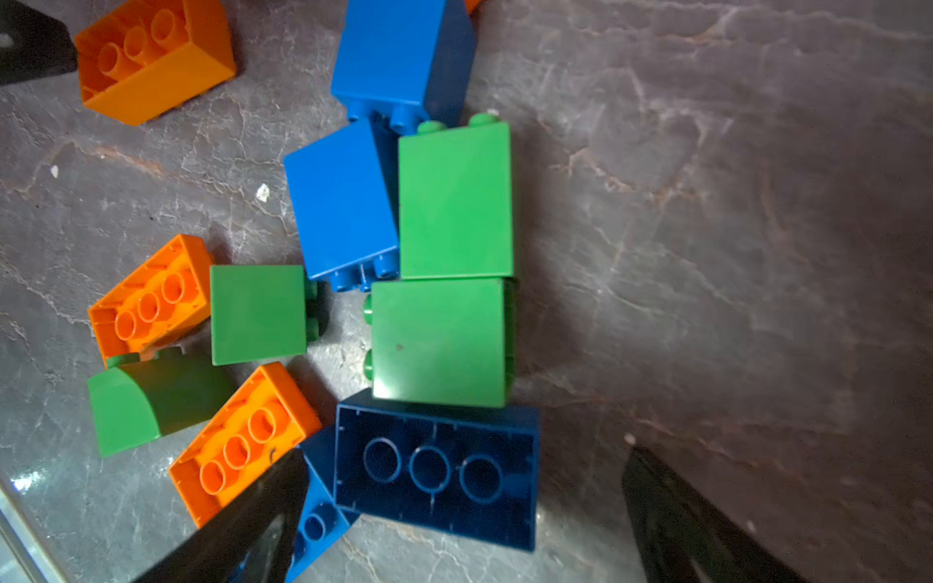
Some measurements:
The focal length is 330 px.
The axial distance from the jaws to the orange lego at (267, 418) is 0.034 meters.
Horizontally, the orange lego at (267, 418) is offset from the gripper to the left.
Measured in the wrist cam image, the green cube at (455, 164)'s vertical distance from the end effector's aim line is 0.074 meters up.
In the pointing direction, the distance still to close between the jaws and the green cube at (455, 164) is 0.032 meters.
